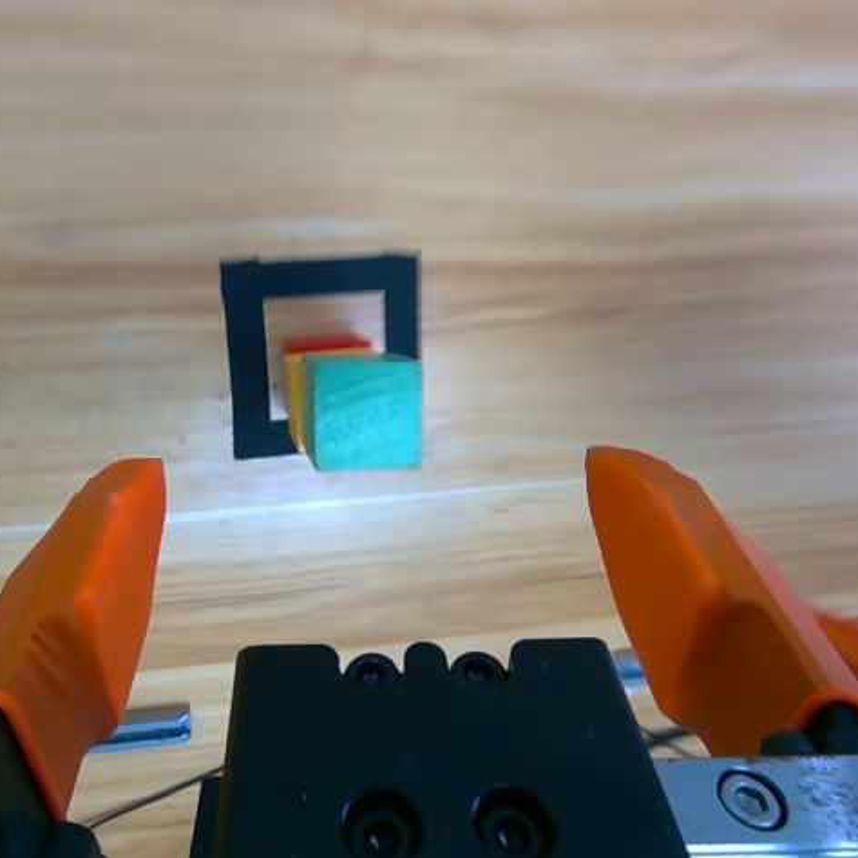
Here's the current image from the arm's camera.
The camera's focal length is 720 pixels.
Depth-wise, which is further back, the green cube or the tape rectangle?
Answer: The tape rectangle.
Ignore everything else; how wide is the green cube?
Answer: ~4.2 cm.
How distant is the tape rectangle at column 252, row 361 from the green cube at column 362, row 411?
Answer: ~12.5 cm.
